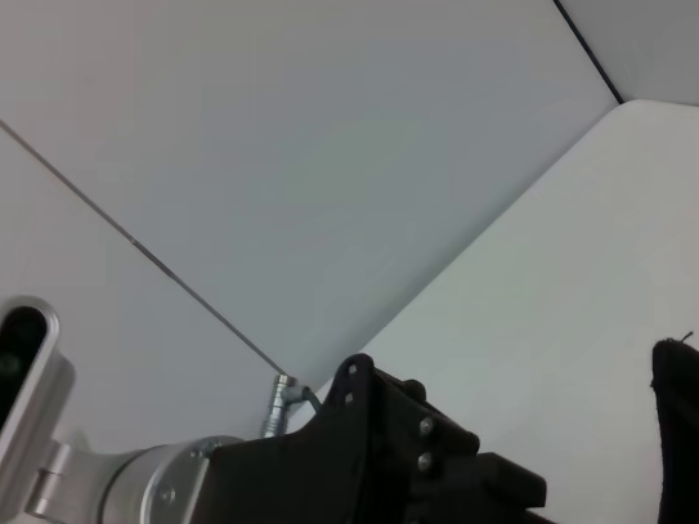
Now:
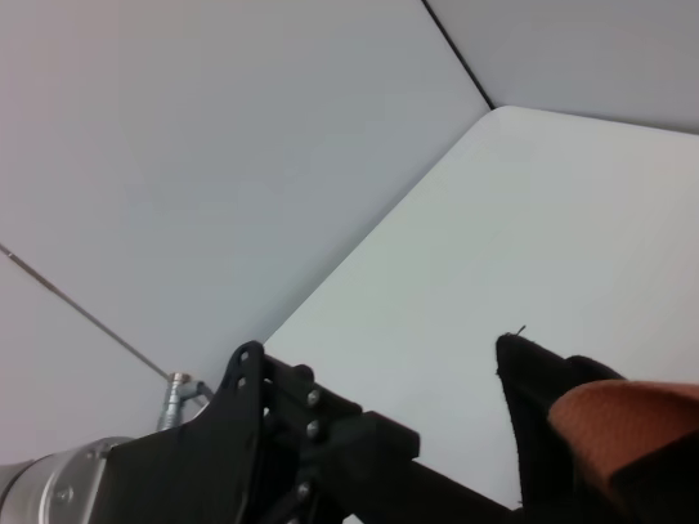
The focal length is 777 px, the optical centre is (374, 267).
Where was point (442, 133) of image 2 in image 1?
[565, 128]
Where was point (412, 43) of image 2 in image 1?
[537, 33]
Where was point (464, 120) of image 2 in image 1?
[591, 114]
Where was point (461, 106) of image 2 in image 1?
[588, 99]
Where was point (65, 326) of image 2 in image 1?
[181, 314]
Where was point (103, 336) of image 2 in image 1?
[217, 326]
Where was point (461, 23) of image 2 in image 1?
[591, 12]
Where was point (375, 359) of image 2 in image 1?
[485, 362]
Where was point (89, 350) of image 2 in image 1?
[203, 339]
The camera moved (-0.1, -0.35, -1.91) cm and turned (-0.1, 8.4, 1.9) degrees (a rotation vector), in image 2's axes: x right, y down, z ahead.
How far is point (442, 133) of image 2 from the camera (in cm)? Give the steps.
In image 1: (565, 128)
Lens distortion: small
With the camera's turn undone = (565, 128) rotated by (0.1, -8.4, -1.9) degrees = (443, 126)
Disparity in y = 126 - 133 = -7 px, too small to triangulate
Depth ~ 82.1 cm
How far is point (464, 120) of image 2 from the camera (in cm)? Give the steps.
In image 1: (591, 114)
Lens distortion: small
With the camera's turn undone = (591, 114) rotated by (0.1, -8.4, -1.9) degrees = (467, 112)
Disparity in y = 112 - 120 = -8 px, too small to triangulate
Depth ~ 83.1 cm
